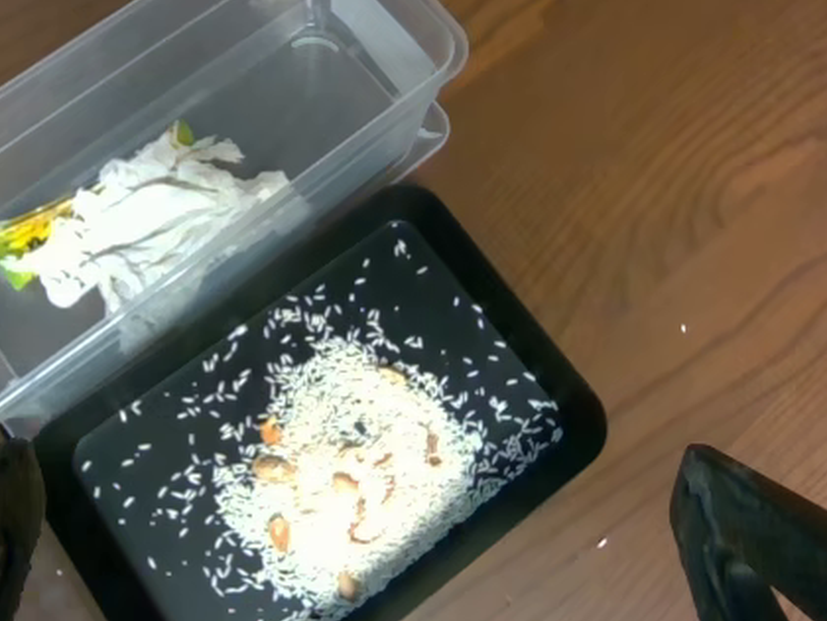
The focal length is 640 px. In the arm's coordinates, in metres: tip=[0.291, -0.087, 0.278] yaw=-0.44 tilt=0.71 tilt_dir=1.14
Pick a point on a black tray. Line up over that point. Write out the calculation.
Black tray: pixel (465, 314)
Where the gripper would land: (350, 464)
Error right in the image ≈ 0.071 m
Error up in the image ≈ 0.090 m
Image right, in the arm's axes = (cos(yaw), sin(yaw)) = (cos(-0.44), sin(-0.44)) = (0.905, -0.426)
Image up, in the arm's axes = (-sin(yaw), cos(yaw)) = (0.426, 0.905)
Move = error right · image right + error up · image up = 0.071 · (0.905, -0.426) + 0.090 · (0.426, 0.905) = (0.103, 0.051) m
Target = tip + move = (0.291, -0.087) + (0.103, 0.051) = (0.394, -0.036) m
Distance to move = √(0.103² + 0.051²) = 0.115 m
Lined up already (within 0.02 m)? 0.115 ≥ 0.02, so no
